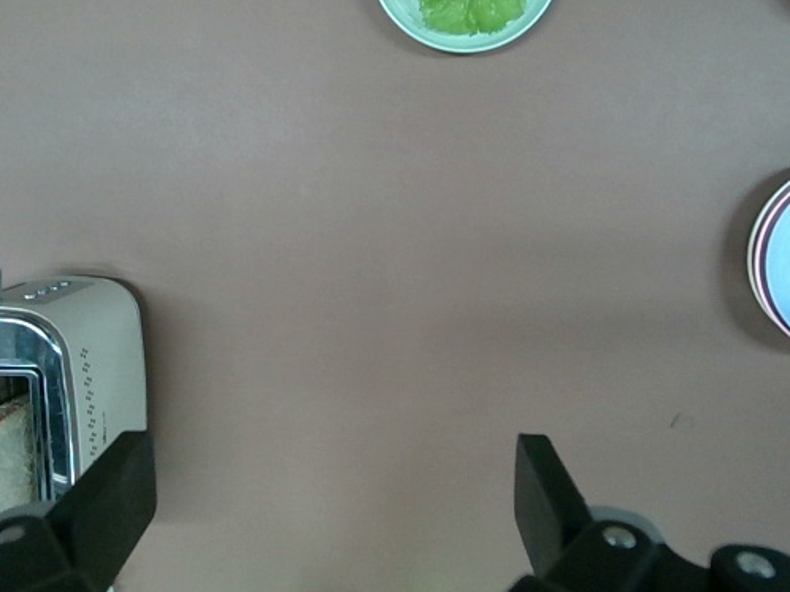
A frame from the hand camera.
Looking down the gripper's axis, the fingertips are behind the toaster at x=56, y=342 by 0.355 m.
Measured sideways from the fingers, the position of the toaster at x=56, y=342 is 0.261 m left.
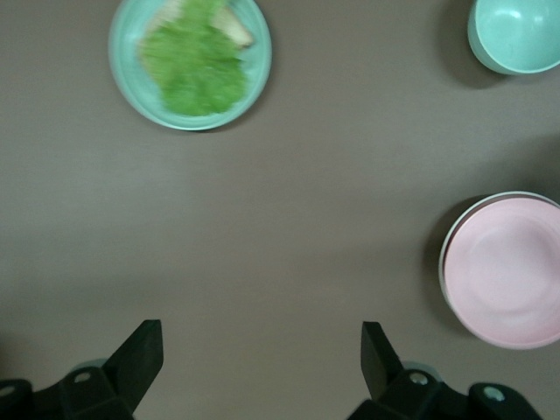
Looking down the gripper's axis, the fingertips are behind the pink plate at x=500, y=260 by 0.299 m.
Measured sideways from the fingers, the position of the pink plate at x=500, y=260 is 0.311 m right.
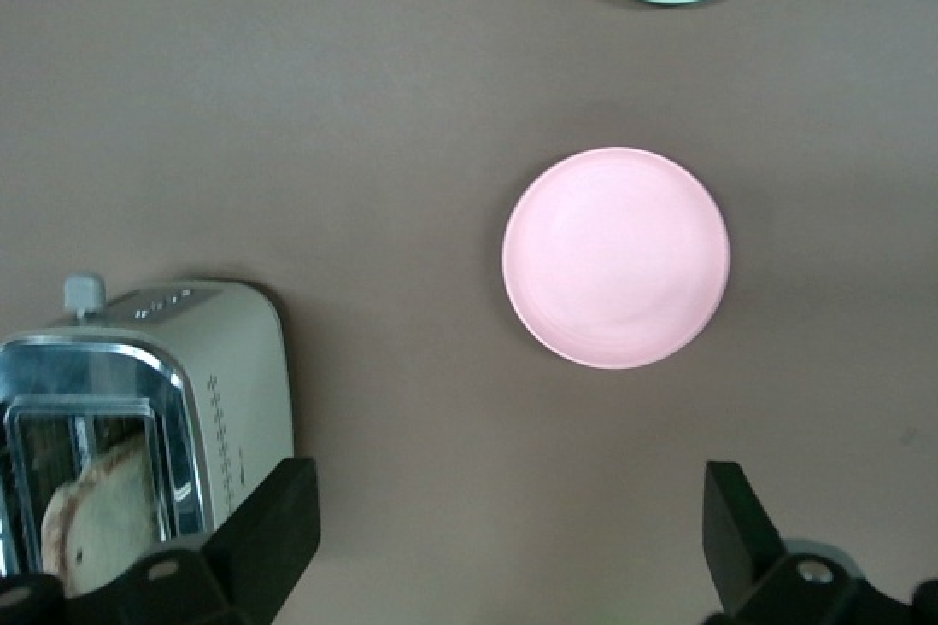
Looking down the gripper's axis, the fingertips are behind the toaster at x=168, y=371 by 0.284 m.
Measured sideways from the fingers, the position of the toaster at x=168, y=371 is 0.254 m left.
